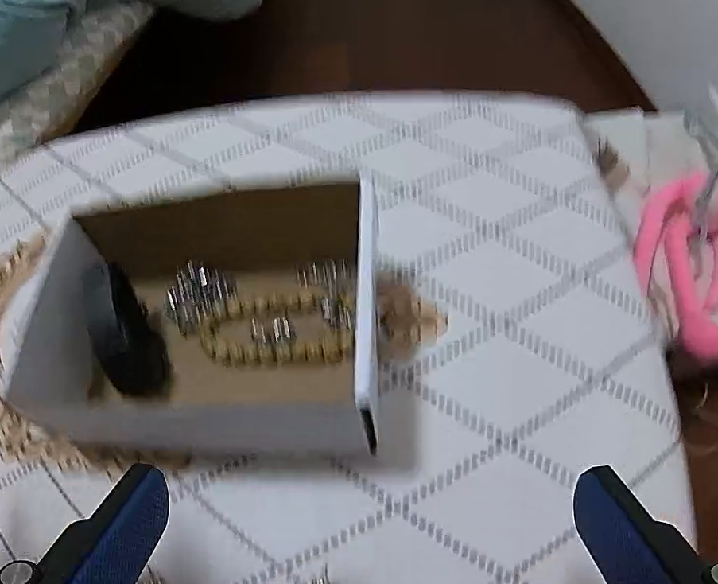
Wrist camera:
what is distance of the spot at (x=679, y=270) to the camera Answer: About 53.8 cm from the camera.
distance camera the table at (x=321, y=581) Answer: I'd estimate 20.0 cm.
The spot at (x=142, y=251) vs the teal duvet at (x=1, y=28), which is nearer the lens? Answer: The spot at (x=142, y=251) is in front.
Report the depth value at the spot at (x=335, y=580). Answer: 20.0 cm.
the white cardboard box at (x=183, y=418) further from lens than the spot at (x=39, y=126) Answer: No.
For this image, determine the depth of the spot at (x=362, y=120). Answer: The spot at (x=362, y=120) sits about 38.1 cm away.
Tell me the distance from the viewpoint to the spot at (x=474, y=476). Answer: Around 22.3 cm.
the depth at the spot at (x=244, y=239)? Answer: 27.7 cm or so.
